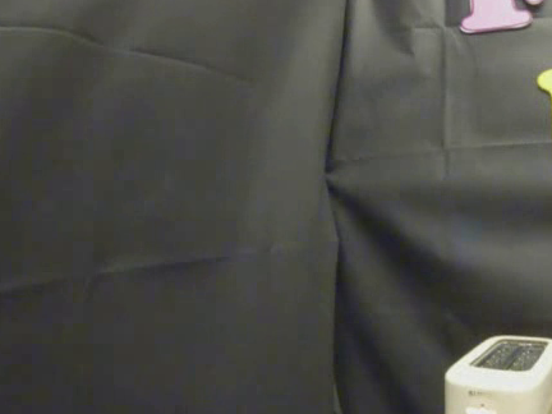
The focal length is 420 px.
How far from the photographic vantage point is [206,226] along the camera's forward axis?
723 millimetres

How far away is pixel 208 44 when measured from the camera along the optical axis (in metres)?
0.776

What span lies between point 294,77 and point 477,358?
0.775 m

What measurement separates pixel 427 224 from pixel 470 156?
7.53 inches

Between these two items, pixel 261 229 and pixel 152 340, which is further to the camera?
pixel 261 229

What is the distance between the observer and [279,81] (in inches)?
35.14

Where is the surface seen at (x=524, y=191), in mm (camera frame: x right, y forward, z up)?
(482, 701, 51)

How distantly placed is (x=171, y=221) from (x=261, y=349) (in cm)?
31.4

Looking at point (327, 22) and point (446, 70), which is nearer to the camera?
point (446, 70)

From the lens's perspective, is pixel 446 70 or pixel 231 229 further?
pixel 446 70

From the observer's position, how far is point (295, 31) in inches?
37.20

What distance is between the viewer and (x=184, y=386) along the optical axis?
0.623 m

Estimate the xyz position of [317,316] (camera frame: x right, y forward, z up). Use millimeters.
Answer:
(83, 850, -264)

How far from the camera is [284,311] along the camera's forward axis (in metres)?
0.795

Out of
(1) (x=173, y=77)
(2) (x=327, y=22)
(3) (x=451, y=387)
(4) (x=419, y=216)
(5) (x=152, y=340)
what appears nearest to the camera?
(3) (x=451, y=387)

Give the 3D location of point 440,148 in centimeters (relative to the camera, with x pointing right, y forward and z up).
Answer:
(34.5, 83.3, 15.2)

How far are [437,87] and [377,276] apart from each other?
519 millimetres

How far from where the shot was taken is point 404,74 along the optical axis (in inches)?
36.60

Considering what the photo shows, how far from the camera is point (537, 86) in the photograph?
0.722 m

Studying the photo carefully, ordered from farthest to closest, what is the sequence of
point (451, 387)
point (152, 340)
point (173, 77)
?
point (173, 77) → point (152, 340) → point (451, 387)

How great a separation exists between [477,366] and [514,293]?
12.89 inches

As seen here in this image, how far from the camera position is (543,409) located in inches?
14.27

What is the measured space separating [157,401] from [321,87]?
32.84 inches
